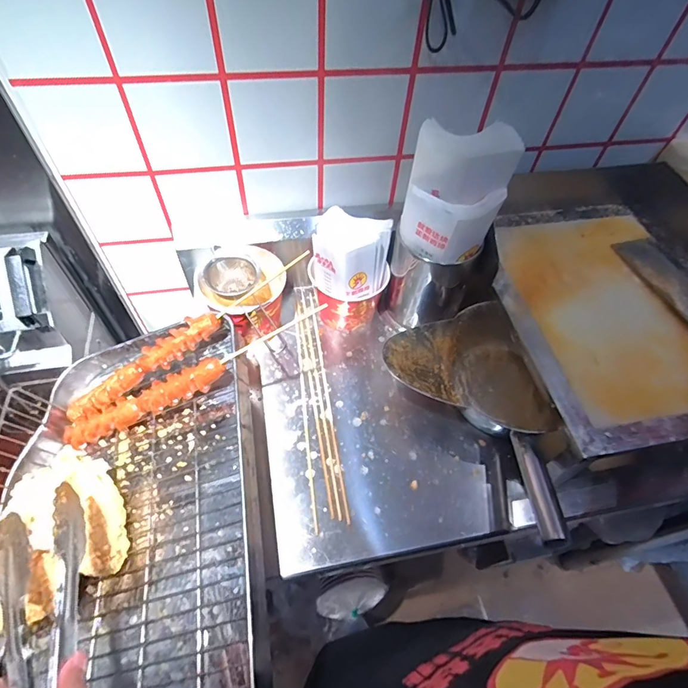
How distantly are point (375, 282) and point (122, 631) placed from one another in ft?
1.714

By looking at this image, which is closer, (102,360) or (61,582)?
(61,582)

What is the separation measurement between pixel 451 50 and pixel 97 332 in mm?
677

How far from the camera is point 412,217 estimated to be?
1.825 feet

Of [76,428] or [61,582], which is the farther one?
[76,428]

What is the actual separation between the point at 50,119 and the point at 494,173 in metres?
0.532

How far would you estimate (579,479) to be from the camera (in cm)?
57.3

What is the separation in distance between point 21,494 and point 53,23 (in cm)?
48.0

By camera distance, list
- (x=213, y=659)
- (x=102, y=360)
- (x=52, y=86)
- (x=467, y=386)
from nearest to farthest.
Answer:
1. (x=213, y=659)
2. (x=52, y=86)
3. (x=102, y=360)
4. (x=467, y=386)

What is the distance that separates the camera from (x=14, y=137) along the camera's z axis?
19.47 inches

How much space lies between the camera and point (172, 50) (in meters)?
0.479

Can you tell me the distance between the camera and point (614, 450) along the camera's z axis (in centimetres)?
47.6

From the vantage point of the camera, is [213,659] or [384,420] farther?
[384,420]

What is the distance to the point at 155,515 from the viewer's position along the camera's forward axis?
0.477m

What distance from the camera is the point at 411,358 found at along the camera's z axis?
59.5 cm

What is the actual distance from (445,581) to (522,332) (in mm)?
907

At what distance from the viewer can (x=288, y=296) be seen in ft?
2.384

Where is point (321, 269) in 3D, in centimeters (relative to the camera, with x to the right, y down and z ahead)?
(-3.4, -11.3, 63.6)

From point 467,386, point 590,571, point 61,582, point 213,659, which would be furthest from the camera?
point 590,571

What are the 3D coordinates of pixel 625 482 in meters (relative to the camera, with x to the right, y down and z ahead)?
(0.380, 0.187, 0.568)

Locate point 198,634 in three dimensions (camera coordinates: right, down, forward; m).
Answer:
(-0.137, 0.273, 0.397)

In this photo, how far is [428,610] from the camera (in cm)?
112.9

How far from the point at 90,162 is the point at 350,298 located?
39.2 centimetres
